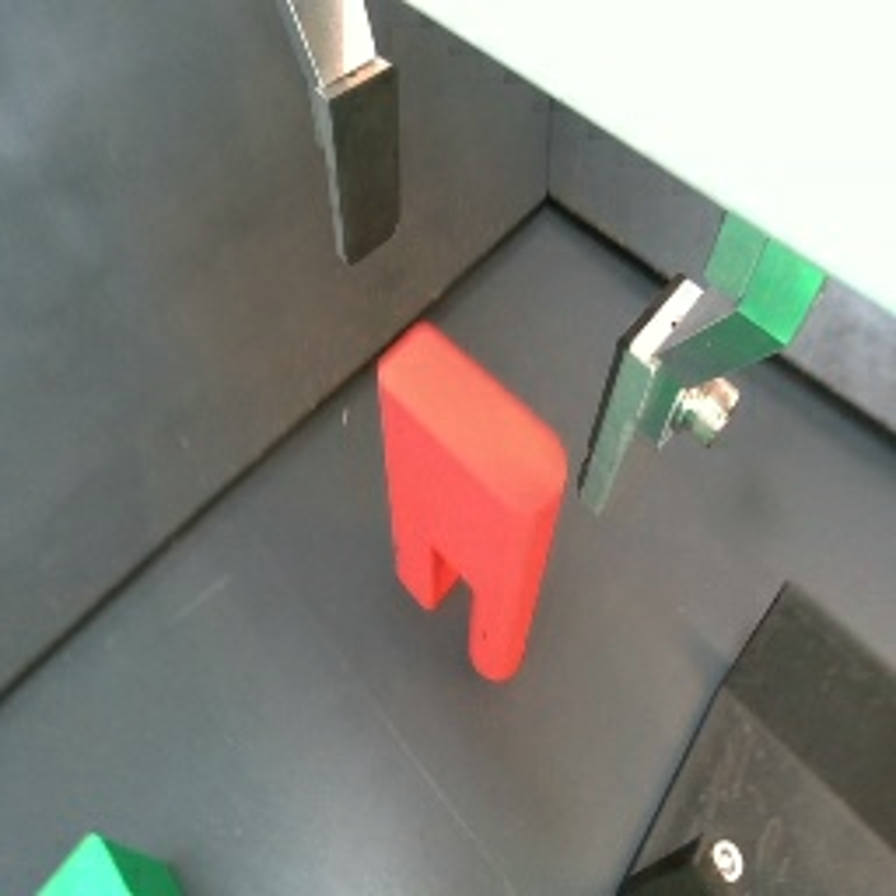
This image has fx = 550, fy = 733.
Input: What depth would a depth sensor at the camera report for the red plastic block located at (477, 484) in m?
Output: 0.157 m
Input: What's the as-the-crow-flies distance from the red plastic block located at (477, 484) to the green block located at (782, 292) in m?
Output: 0.087 m
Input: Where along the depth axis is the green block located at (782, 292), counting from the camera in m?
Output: 0.087 m
